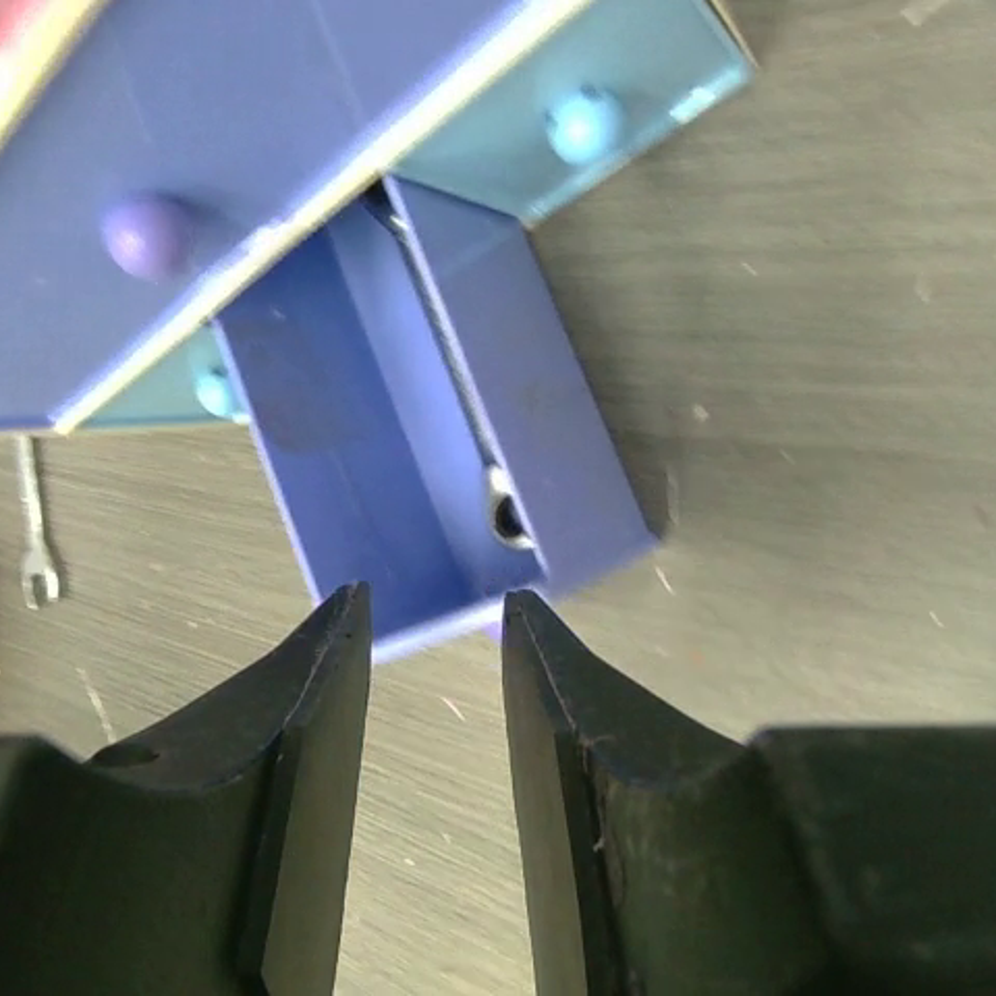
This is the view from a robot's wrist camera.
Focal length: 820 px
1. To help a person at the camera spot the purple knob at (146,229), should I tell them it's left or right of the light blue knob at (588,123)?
left
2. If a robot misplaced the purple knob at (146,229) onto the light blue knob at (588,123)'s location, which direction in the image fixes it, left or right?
left
